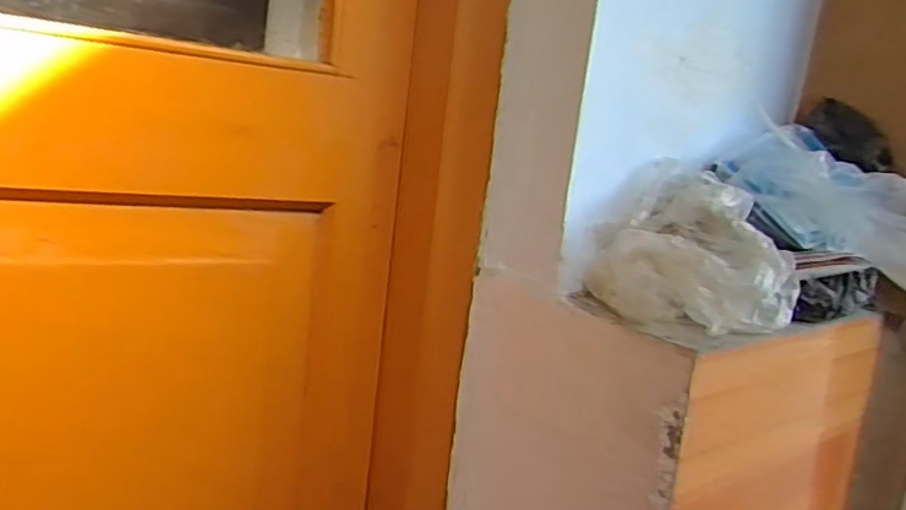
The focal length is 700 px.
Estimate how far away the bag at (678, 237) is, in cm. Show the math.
Edge pixels: (583, 281), (799, 281)
Physical size ≈ 16.5 cm
Size in the image = 799 - 583 = 216 px
Distance from the camera = focal length × physical size / size in the image = 700 × 16.5 / 216 = 53.5 cm
